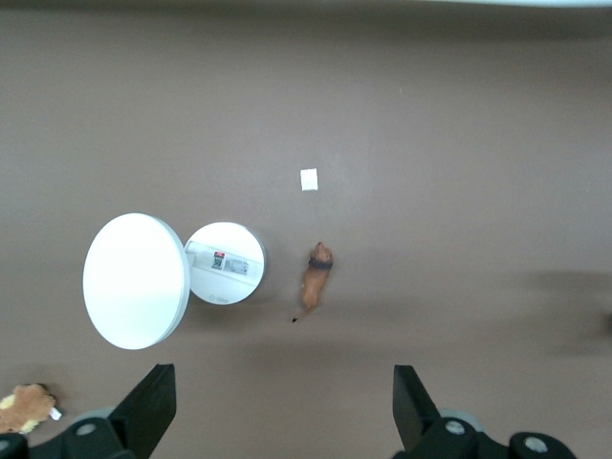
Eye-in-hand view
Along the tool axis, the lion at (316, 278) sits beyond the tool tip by 34 centimeters.
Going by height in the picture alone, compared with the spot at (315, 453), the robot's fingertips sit higher.
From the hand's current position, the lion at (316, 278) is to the right.
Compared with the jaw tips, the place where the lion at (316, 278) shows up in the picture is higher.
